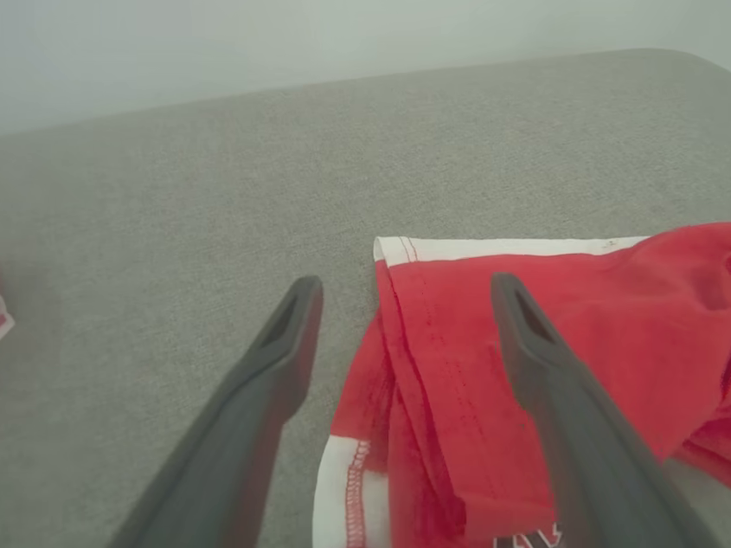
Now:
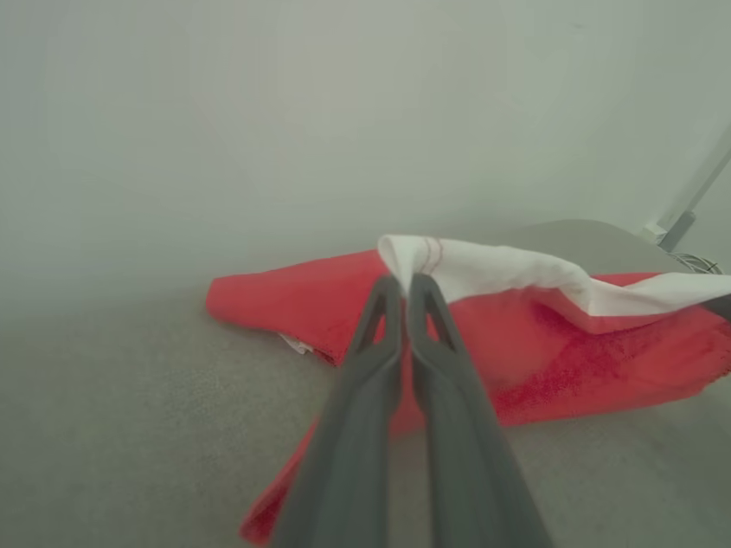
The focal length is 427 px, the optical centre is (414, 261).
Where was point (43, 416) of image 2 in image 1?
[163, 128]
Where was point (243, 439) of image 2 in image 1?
[299, 149]
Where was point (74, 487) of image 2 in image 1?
[184, 161]
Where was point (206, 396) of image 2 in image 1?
[274, 125]
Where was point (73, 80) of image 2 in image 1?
out of view
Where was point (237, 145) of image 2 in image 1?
out of view
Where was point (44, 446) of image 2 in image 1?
[165, 142]
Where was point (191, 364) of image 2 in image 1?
[264, 108]
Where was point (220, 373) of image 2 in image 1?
[285, 114]
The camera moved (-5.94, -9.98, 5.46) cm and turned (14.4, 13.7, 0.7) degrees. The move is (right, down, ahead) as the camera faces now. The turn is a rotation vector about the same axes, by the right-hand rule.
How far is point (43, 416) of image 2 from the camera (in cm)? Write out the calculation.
Same point in image 1: (163, 128)
Lens distortion: too large to triangulate
Estimated depth: about 20.8 cm
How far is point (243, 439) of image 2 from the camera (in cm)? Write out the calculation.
Same point in image 1: (299, 149)
Lens distortion: small
Without the rotation = (299, 149) rotated by (-14.4, -13.7, -0.7) degrees = (185, 256)
Shift in y = 256 - 439 = -183 px
Pixels from centre = 256 - 261 = -5 px
Depth = (focal length * move down - pixels from centre * move ahead) / shift = (427 * (-9.98) - (-5) * 5.46) / (-183) = (-4261.46 - (-27.3)) / (-183) = -4234.16 / (-183) = 23.1 cm
